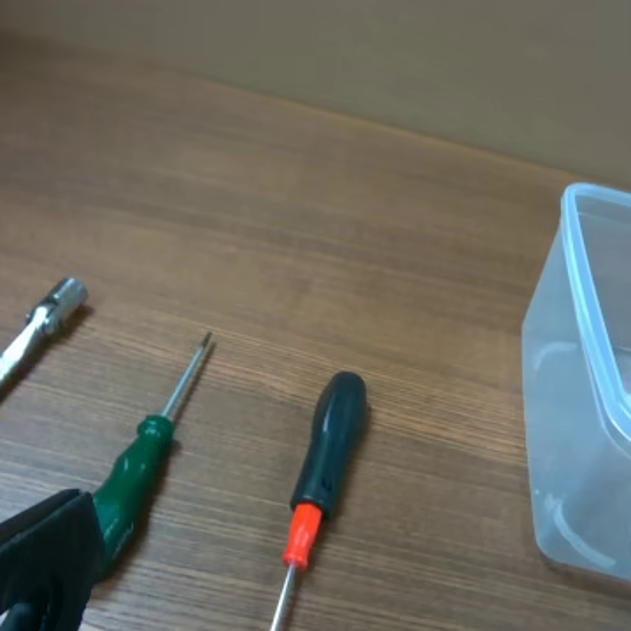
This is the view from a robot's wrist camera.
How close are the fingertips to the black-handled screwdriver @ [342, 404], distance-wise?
about 17.5 cm
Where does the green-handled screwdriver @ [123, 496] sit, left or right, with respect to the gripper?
left
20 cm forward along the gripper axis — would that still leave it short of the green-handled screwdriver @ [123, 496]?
no
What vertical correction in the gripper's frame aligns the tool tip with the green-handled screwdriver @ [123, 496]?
down: 8.7 cm
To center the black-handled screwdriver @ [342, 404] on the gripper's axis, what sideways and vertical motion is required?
left: 1.4 cm / down: 8.3 cm
